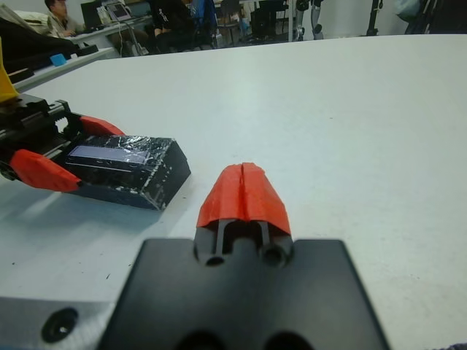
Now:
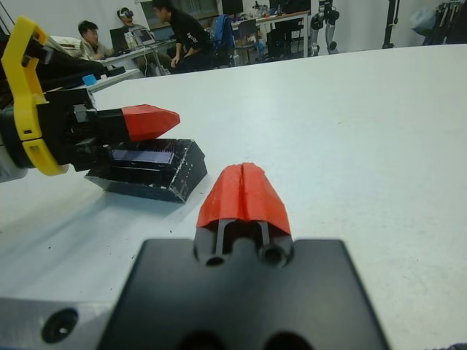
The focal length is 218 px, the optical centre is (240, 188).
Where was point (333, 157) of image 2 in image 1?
[326, 156]
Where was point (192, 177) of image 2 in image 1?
[171, 181]
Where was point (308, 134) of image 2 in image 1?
[298, 130]
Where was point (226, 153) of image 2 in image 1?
[209, 150]
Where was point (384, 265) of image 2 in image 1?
[383, 283]
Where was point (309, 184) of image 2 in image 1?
[300, 188]
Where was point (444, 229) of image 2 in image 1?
[444, 241]
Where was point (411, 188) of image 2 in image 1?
[409, 194]
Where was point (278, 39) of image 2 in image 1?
[262, 18]
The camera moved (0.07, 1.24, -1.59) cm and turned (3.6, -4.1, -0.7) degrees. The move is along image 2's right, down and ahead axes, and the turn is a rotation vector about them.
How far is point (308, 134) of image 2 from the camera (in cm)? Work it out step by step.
In image 1: (298, 130)
Lens distortion: small
Corrected for the turn = (298, 130) rotated by (-3.6, 4.1, 0.7) degrees = (315, 144)
Shift in y = 144 - 134 = 10 px
Pixels from centre = 144 - 188 = -44 px
Depth = (focal length * move down - pixels from centre * move ahead) / shift = (218 * 1.24 - (-44) * (-1.59)) / 10 = (270.32 - 69.96) / 10 = 200.36 / 10 = 20.0 cm
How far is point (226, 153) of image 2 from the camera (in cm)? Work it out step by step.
In image 1: (209, 150)
Lens distortion: small
Corrected for the turn = (209, 150) rotated by (-3.6, 4.1, 0.7) degrees = (225, 164)
Shift in y = 164 - 153 = 11 px
Pixels from centre = 164 - 188 = -24 px
Depth = (focal length * move down - pixels from centre * move ahead) / shift = (218 * 1.24 - (-24) * (-1.59)) / 11 = (270.32 - 38.16) / 11 = 232.16 / 11 = 21.1 cm
